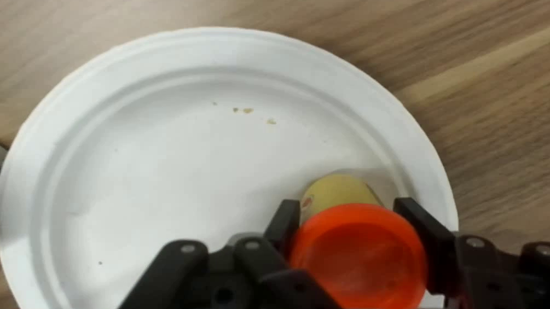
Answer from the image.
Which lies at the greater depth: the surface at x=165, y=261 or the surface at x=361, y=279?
The surface at x=361, y=279 is further.
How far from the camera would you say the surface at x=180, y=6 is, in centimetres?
That's 17.7 cm.
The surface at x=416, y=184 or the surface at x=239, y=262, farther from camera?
The more distant is the surface at x=416, y=184.
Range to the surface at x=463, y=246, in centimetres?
Maybe 12.5 cm.
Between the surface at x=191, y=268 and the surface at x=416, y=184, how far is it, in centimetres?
Around 11.4 cm.
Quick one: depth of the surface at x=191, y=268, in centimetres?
The camera is 10.9 cm from the surface at x=191, y=268.
